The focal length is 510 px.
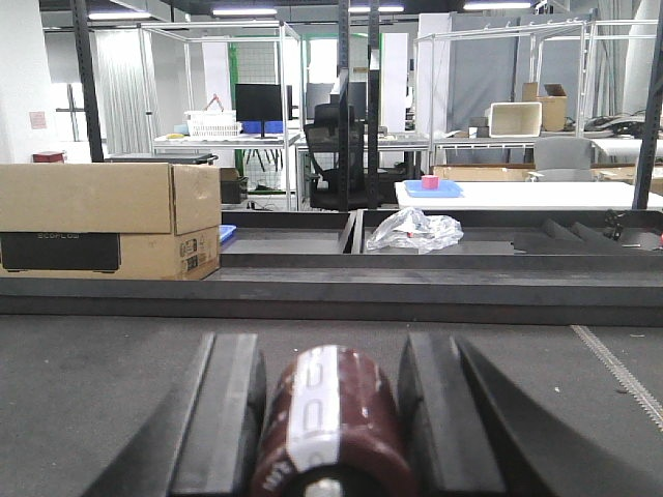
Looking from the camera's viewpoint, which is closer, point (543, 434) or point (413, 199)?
point (543, 434)

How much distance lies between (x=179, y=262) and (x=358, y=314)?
1.170 ft

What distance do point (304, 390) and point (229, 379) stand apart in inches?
0.53

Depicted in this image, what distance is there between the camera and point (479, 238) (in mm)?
1669

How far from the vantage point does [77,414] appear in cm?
68.6

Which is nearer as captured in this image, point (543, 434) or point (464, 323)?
point (543, 434)

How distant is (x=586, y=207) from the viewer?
1.799 m

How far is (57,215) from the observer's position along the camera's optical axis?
962 mm

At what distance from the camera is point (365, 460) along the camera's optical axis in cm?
7.9

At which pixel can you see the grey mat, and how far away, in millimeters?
[92, 382], 760 millimeters

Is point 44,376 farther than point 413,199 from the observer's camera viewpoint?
No

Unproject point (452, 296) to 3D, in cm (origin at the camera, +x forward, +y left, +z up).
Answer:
(91.3, -21.8, -11.6)

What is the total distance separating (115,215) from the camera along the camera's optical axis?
3.130 feet

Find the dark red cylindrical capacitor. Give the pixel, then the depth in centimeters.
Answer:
[333, 425], 8.3 centimeters

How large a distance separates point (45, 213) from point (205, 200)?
0.969 ft

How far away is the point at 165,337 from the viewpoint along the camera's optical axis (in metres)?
0.896

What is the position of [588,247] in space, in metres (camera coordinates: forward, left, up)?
(1.490, -0.749, -0.047)

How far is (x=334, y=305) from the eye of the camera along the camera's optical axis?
36.90 inches

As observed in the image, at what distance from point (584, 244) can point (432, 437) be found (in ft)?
5.275
